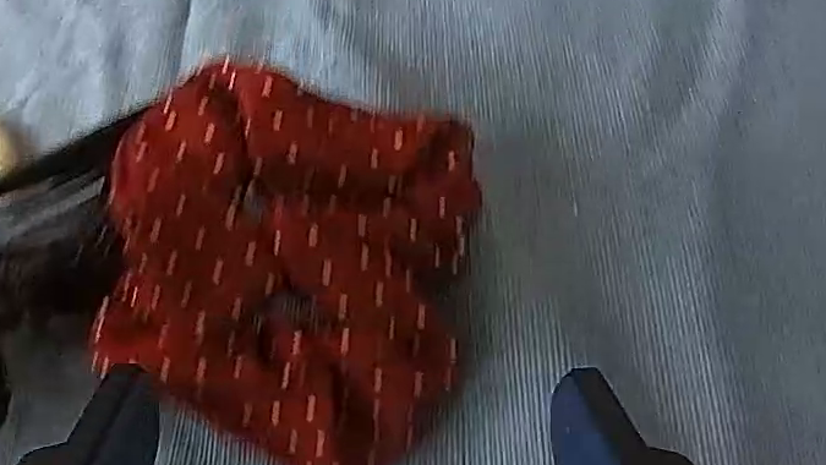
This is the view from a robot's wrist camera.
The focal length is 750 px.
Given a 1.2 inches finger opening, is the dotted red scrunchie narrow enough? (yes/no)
no

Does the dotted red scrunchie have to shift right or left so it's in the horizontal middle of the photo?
right

